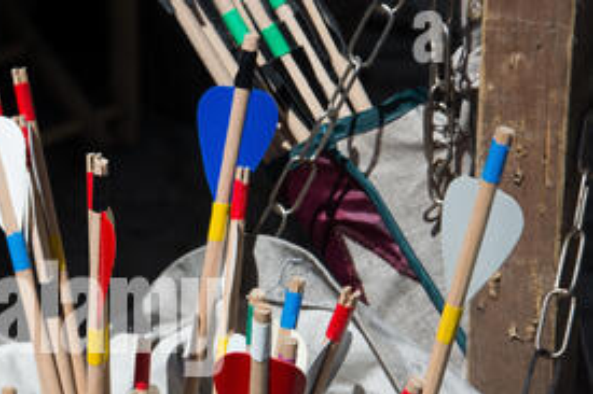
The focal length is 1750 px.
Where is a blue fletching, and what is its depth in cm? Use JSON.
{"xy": [221, 123], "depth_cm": 101.7}
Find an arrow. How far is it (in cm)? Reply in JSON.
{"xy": [9, 216], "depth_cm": 99.6}
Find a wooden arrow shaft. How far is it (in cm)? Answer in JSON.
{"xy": [445, 343], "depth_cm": 91.1}
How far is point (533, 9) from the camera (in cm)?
104.0
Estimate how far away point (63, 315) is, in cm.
101.7
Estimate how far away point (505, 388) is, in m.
1.146
